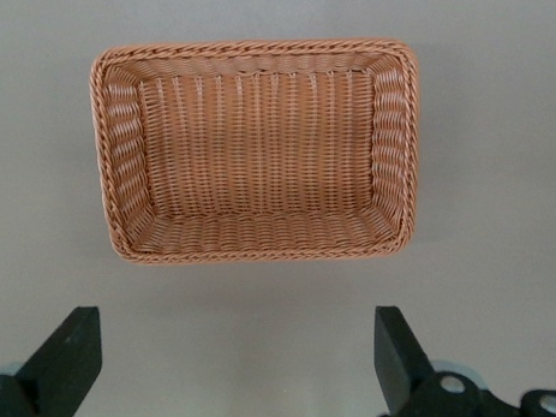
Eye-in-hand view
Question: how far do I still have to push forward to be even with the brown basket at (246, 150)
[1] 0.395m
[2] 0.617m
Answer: [1] 0.395m

